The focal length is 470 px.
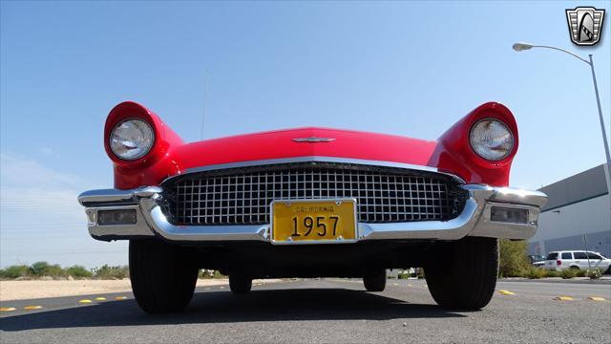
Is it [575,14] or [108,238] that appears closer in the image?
[108,238]

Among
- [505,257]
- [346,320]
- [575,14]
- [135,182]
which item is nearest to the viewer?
[346,320]

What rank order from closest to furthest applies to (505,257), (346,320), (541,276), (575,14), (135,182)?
1. (346,320)
2. (135,182)
3. (575,14)
4. (541,276)
5. (505,257)

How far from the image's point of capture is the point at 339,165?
267 centimetres

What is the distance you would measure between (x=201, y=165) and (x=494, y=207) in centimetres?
170

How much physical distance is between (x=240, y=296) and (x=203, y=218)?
2567 millimetres

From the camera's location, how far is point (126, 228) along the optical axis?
8.55ft

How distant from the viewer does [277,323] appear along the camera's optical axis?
2248mm

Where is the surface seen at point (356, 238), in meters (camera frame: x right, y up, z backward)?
(0.27, -0.35, -2.46)

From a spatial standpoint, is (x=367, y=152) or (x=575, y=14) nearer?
(x=367, y=152)

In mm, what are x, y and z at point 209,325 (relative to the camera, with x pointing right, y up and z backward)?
(-464, -742, -2254)

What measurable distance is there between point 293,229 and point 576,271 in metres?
19.9

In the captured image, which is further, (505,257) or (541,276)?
(505,257)

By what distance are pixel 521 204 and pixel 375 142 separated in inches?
36.6

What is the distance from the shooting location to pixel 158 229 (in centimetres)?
254

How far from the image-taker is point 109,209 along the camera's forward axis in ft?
8.74

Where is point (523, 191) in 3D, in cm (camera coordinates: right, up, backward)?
(129, -12, -275)

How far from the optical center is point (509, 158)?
9.20ft

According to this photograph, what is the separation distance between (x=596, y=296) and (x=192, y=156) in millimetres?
5455

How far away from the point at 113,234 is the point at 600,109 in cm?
1644

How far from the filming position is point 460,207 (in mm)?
2648

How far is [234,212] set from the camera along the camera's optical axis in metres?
2.68

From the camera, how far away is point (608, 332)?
83.2 inches
